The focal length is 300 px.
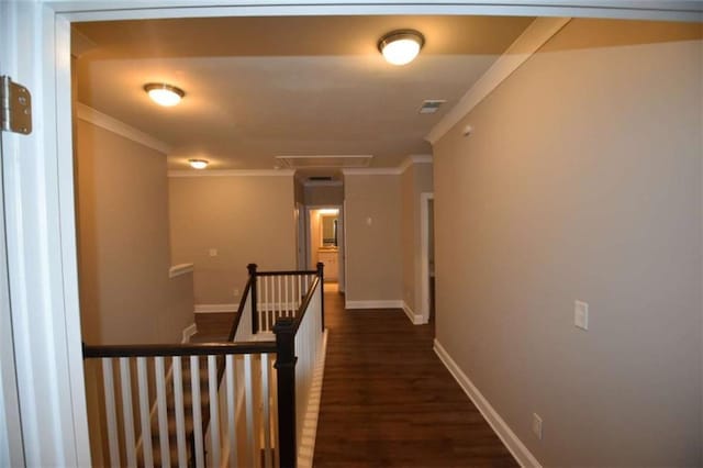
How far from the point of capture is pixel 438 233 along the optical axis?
3355mm

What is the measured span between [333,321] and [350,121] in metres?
3.12

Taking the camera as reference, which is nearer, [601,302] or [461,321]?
[601,302]

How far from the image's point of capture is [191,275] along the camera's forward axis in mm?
4457

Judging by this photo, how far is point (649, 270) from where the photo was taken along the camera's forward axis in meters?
1.07

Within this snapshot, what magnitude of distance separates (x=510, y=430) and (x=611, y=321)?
1214 mm

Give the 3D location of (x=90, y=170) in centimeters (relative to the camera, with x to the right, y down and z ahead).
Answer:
(-223, -54, 258)

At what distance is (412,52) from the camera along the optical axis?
1.62m

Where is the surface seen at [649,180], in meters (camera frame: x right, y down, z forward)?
(1.04, -0.19, 1.05)

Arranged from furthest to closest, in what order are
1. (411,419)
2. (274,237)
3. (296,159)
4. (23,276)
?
(274,237), (296,159), (411,419), (23,276)

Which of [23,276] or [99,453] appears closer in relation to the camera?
[23,276]

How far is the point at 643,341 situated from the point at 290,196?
16.4 feet

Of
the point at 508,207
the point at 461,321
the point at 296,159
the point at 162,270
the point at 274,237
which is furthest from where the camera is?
the point at 274,237

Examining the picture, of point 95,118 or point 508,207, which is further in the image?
point 95,118

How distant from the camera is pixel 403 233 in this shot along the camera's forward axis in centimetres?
529

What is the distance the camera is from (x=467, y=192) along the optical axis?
8.40ft

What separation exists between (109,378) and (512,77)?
2.82 metres

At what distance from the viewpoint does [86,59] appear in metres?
1.79

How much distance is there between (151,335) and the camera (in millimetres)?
3311

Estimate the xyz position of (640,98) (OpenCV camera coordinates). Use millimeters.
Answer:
(1033, -484, 1079)

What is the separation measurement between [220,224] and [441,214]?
13.2 ft

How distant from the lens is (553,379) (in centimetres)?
158

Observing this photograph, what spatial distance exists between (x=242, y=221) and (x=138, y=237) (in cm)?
230
